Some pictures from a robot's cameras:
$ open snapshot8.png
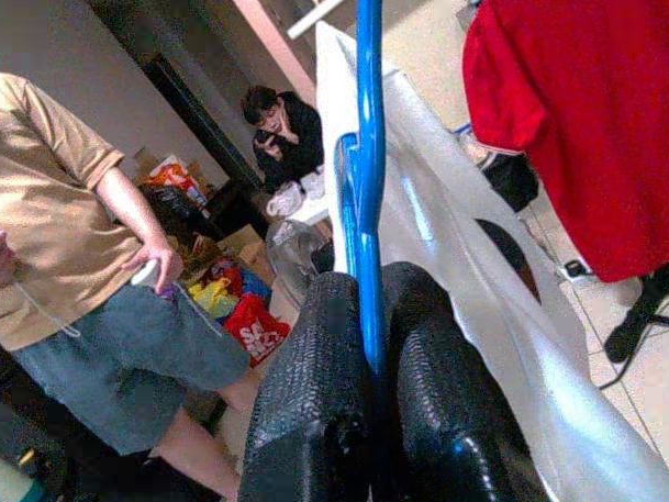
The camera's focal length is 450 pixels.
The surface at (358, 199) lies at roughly 80 millimeters from the camera.
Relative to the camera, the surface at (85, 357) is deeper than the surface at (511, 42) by 215 millimeters.
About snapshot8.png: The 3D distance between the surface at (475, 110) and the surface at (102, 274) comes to 830 millimeters.
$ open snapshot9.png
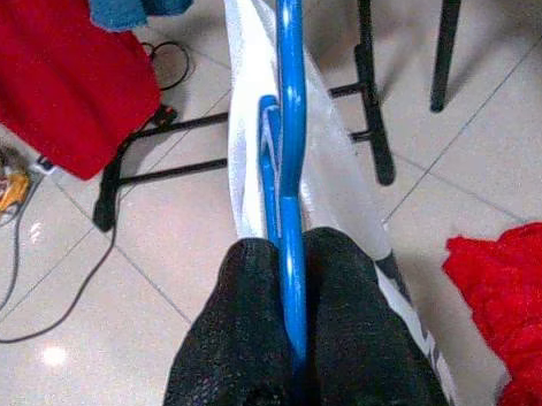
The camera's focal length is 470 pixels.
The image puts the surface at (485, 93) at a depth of 978 millimeters.
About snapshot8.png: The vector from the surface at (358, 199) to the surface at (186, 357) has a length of 1053 millimeters.
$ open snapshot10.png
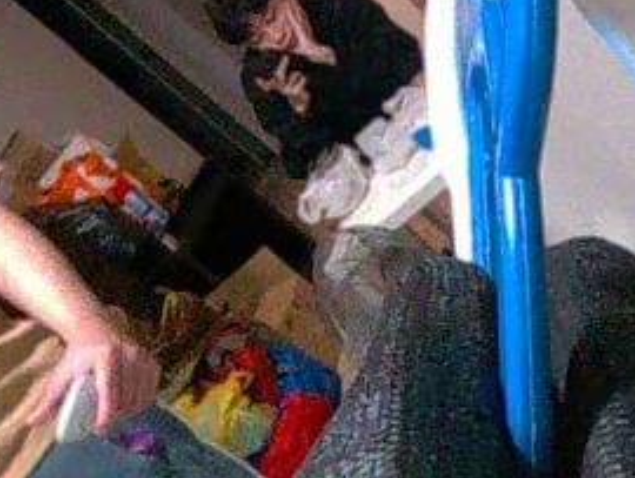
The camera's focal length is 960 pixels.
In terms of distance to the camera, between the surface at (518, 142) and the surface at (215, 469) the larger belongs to the surface at (215, 469).
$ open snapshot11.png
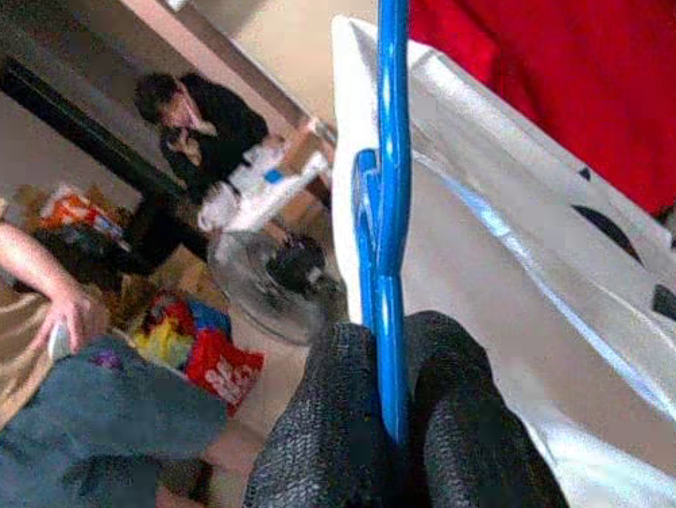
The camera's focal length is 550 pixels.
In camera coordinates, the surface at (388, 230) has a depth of 79 millimeters.
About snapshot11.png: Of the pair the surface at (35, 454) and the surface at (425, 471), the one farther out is the surface at (35, 454).
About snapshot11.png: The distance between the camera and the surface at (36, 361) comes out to 930 millimeters.
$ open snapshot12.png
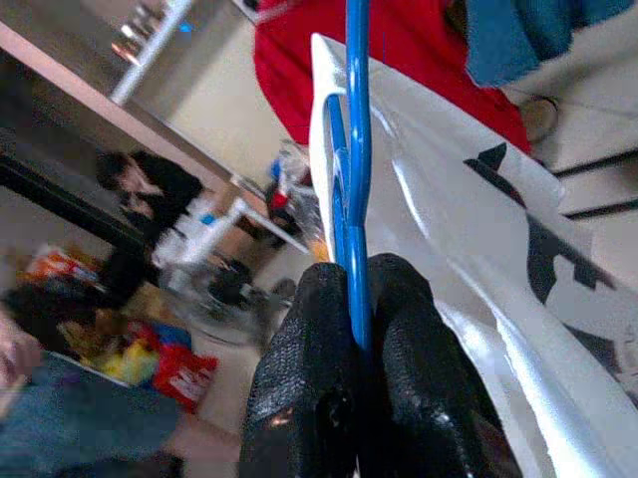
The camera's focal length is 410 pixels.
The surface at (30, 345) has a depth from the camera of 822 millimeters.
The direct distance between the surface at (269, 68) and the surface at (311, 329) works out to 800 millimeters.
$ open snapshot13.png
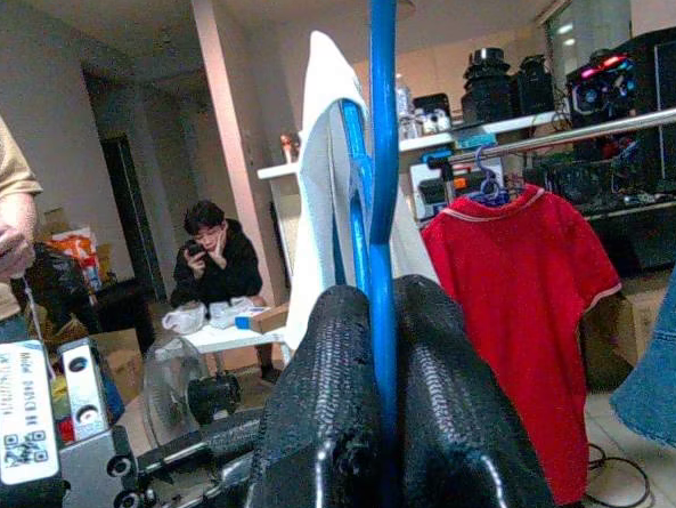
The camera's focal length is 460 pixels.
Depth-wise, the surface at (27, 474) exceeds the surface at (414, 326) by 36 millimeters.
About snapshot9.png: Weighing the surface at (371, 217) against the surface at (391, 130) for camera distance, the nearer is the surface at (371, 217).
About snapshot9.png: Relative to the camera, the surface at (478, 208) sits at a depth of 882 millimeters.
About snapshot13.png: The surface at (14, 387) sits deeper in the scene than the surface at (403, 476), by 62 millimeters.
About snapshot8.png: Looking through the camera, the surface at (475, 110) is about 798 millimeters away.
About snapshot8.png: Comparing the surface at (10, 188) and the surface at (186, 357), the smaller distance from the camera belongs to the surface at (10, 188).
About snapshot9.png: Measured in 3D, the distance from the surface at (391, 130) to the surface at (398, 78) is 139 millimeters.
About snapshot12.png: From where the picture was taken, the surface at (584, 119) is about 963 millimeters away.
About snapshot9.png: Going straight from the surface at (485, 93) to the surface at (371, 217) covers 932 millimeters.
